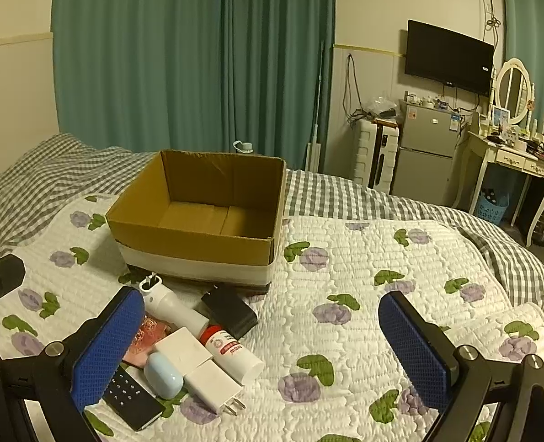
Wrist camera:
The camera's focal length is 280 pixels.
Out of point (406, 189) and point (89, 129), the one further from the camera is point (406, 189).
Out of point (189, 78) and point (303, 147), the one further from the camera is point (303, 147).
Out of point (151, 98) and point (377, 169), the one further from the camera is point (377, 169).
